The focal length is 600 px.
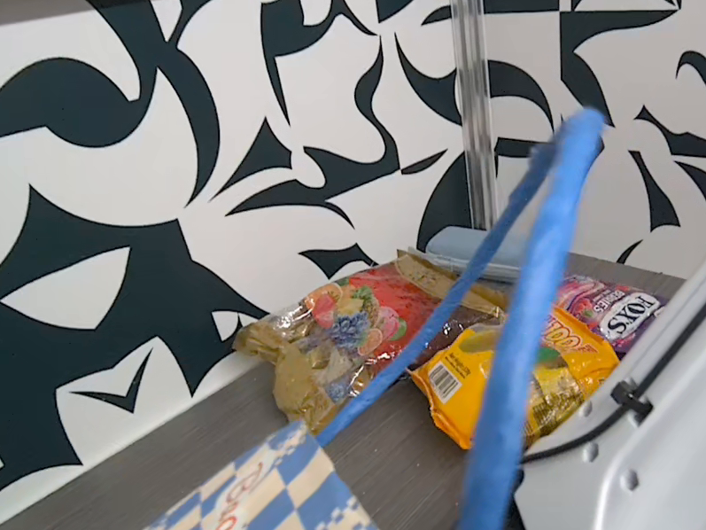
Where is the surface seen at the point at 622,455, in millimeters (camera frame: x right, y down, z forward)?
(82, 54, 167)

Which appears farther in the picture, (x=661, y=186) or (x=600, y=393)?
(x=661, y=186)

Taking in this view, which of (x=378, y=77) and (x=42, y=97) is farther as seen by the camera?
(x=378, y=77)

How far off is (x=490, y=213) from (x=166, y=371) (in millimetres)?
557

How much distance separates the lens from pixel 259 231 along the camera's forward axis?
74.3 cm

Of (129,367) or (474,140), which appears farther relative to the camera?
(474,140)

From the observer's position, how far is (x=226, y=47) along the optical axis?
2.235ft

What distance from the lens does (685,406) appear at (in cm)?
15.7

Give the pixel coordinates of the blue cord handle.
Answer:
(498, 387)

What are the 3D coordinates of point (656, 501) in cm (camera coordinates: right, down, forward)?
(9.2, 6.6, 16.3)

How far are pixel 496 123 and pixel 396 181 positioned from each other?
19.1 centimetres

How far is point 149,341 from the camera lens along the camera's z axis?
678 millimetres

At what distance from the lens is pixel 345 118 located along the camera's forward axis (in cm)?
79.6

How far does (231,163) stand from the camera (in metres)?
0.710

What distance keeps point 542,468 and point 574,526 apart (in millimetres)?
25

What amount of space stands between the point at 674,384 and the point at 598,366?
37.7 centimetres

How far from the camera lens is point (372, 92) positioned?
81.8 cm

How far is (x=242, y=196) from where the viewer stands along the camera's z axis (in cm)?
72.4
